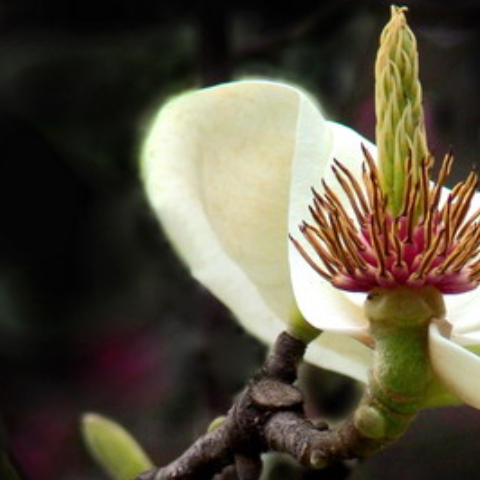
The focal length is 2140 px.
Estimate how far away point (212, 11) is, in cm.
37.6
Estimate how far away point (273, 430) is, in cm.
25.5
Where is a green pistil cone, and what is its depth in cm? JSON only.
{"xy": [397, 109], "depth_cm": 26.2}
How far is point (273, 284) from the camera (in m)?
0.280
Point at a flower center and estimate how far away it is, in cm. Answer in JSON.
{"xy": [403, 235], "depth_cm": 26.5}
